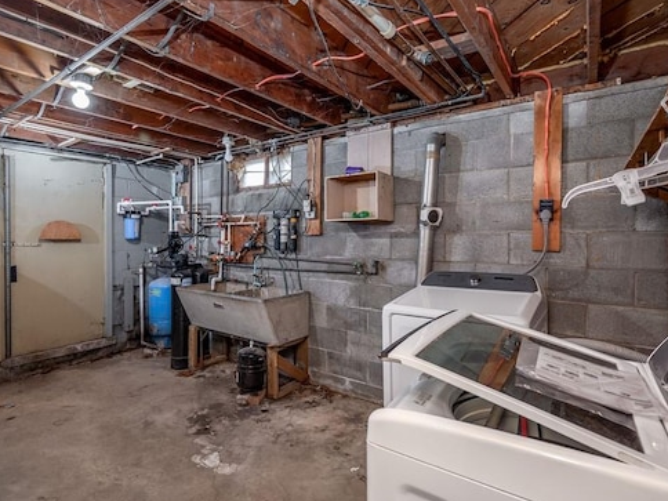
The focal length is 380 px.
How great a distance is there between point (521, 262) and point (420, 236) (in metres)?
0.67

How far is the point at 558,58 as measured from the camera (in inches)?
94.4

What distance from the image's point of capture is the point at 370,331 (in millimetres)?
3177

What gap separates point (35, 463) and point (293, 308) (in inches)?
78.4

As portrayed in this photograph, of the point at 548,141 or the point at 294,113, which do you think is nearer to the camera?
the point at 548,141

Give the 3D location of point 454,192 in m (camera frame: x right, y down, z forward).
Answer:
(0.86, -0.42, 2.79)

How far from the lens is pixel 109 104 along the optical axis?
2.86 m

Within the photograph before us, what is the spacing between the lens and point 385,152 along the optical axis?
120 inches

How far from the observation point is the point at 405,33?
197cm

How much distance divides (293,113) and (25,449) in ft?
10.2

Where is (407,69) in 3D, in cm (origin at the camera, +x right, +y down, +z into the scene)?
(41, -102, 213)

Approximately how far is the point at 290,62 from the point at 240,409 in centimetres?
252

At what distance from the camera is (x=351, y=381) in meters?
3.28

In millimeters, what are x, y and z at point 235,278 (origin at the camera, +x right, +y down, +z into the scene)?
(-1110, 303, 4117)

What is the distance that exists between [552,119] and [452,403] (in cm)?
205

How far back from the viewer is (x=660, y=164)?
1.22m

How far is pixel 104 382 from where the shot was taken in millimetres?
3445

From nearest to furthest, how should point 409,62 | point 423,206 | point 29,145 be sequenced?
point 409,62
point 423,206
point 29,145

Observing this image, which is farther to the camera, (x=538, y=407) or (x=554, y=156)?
(x=554, y=156)

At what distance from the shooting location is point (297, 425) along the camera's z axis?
2.76 m

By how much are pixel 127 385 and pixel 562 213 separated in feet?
12.4

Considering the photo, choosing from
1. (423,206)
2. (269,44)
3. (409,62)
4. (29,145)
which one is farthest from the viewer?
(29,145)

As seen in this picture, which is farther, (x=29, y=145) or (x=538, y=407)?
(x=29, y=145)
